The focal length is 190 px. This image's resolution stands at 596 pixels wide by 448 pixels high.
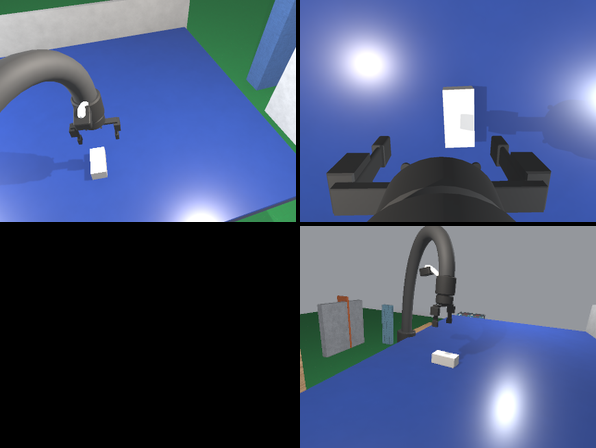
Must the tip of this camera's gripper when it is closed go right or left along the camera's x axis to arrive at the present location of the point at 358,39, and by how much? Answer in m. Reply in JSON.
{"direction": "left", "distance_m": 0.124}

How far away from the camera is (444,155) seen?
12.50 inches

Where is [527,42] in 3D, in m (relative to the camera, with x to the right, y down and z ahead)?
(0.113, -0.098, 0.271)

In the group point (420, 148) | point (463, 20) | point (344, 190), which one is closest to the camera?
point (344, 190)

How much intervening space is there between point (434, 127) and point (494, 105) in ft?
0.330

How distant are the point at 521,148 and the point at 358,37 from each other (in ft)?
0.994

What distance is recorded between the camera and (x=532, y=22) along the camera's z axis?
265 mm

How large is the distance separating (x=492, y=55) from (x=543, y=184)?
0.214 meters

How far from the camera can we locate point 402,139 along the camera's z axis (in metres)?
0.311

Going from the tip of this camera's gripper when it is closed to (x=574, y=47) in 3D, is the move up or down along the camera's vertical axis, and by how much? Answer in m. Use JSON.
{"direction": "up", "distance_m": 0.121}

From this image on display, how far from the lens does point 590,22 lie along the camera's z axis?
264 mm

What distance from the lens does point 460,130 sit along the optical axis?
0.269m

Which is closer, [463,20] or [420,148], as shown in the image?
[463,20]

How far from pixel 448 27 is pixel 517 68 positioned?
0.117m

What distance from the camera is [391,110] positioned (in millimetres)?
299

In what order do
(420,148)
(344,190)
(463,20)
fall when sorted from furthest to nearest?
(420,148) → (463,20) → (344,190)

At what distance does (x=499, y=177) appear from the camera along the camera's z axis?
0.326m

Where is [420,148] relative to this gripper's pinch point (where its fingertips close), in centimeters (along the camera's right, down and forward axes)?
(-4.0, 3.3, 15.4)

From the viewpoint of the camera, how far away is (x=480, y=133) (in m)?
0.307

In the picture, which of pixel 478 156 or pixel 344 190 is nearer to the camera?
pixel 344 190

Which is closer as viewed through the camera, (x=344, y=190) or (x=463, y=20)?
(x=344, y=190)

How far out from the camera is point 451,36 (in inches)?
10.65

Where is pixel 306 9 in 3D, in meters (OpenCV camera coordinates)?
(-0.197, -0.141, 0.264)

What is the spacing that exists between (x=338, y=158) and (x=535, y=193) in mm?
324

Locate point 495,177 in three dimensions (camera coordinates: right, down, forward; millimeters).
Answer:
(81, 113, 326)

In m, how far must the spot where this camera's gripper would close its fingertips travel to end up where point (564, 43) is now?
0.240

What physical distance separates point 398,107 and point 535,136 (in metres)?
0.223
